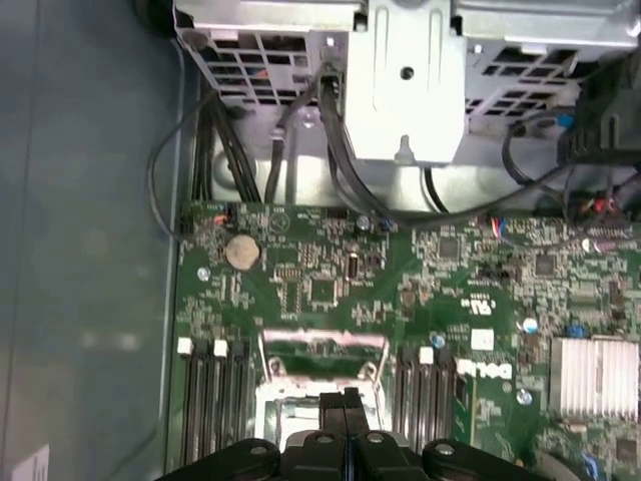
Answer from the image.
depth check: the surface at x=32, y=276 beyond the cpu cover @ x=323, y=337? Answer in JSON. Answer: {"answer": false}
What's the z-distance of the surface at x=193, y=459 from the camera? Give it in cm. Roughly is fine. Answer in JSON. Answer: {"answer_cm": 23}
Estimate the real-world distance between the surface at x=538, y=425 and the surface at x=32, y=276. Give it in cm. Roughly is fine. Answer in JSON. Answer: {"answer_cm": 26}
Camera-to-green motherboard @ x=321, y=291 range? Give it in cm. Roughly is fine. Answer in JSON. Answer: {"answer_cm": 24}
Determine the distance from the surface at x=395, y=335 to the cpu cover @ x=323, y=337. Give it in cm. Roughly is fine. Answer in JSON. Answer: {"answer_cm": 4}
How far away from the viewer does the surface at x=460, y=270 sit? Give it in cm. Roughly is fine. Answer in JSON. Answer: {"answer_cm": 24}
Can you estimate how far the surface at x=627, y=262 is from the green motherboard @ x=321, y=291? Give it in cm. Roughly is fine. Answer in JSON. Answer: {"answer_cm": 18}
